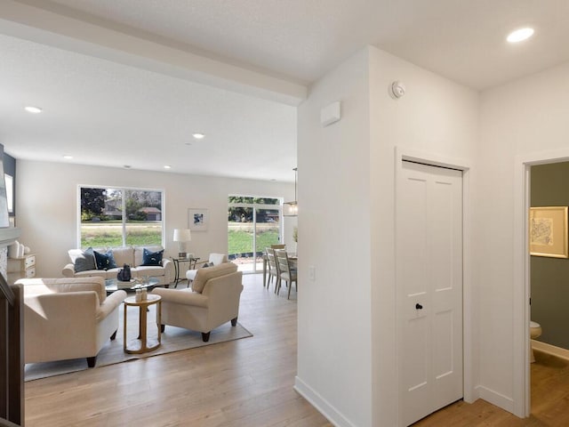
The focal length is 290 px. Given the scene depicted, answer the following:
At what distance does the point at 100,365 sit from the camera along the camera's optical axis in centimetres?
312

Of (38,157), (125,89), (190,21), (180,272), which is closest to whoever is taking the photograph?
(190,21)

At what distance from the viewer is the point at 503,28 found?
1.76m

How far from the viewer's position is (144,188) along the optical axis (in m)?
7.35

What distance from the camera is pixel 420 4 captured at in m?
1.58

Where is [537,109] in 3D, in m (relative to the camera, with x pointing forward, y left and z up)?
(2.28, -1.97, 0.81)

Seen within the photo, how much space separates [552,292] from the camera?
3375 mm

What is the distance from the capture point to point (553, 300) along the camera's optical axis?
11.0 feet

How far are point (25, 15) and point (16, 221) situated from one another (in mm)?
6122

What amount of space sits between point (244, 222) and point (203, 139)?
460cm

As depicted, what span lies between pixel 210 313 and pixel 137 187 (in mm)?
4813

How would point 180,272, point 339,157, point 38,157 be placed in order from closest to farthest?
point 339,157 → point 38,157 → point 180,272

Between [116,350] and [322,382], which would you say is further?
[116,350]

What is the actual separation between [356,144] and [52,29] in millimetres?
1926

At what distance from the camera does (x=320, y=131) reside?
95.7 inches

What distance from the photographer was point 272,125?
3.85 meters

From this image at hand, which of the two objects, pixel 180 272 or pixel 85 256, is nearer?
pixel 85 256

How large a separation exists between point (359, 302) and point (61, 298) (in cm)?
286

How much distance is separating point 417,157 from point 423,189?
10.7 inches

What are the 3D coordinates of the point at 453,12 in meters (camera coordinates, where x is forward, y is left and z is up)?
(1.65, -0.95, 1.13)

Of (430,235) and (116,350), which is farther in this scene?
(116,350)

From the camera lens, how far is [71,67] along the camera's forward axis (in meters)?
2.43

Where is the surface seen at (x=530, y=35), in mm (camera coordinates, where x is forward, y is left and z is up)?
(1825, -1530, 1110)
